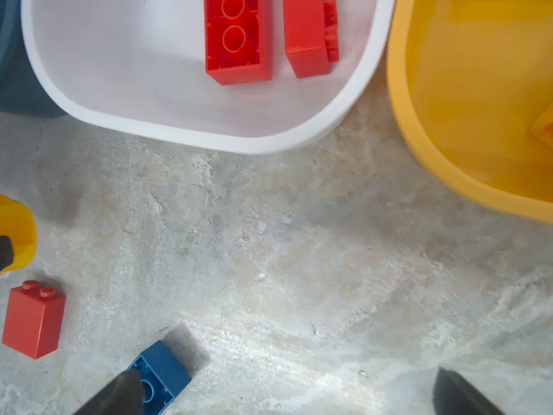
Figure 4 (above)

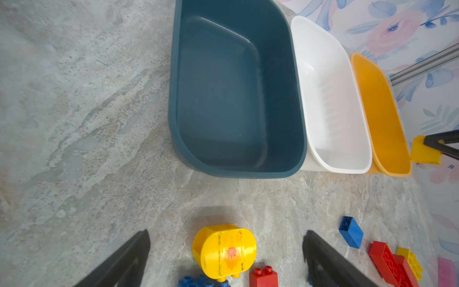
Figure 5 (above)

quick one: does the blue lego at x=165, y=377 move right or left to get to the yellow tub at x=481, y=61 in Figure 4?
right
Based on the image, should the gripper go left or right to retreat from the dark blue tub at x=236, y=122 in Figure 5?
left
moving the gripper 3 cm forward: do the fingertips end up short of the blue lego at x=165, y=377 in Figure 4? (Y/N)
Y
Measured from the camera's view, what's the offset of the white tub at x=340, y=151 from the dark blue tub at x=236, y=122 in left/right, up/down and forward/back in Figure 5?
right: 20.3 cm, down: 4.3 cm, forward: 7.2 cm
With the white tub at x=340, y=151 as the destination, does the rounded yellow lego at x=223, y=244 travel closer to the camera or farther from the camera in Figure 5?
farther
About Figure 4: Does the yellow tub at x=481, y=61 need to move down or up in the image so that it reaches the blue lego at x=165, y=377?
down
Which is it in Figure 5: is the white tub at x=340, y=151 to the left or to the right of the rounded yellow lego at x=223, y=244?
right
